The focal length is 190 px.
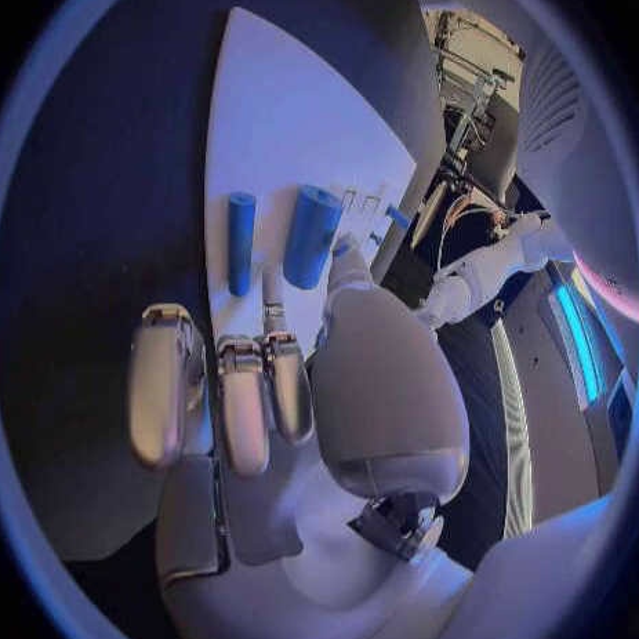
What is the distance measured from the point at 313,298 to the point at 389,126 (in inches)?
7.79

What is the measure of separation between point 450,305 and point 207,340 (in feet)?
1.47

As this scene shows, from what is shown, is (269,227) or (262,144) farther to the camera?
(269,227)

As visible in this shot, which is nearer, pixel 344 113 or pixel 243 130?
pixel 243 130

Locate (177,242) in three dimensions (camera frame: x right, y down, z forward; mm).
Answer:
(-72, -32, 75)

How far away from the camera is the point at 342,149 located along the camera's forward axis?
12.7cm

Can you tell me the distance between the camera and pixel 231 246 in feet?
0.30

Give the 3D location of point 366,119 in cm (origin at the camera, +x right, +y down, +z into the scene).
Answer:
(4.2, -13.8, 12.2)

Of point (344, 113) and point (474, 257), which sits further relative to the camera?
point (474, 257)

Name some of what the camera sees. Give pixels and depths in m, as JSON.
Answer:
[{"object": "thicker cylinder", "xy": [311, 235], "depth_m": 0.126}]

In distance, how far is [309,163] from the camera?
0.367 feet

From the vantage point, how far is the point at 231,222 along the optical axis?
0.08 meters

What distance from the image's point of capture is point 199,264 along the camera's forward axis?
0.09m

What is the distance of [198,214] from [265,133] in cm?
4.9

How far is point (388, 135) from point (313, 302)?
198mm

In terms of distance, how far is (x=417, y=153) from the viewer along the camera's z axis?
270 mm

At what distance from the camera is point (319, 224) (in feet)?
0.40

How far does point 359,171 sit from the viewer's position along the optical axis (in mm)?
161
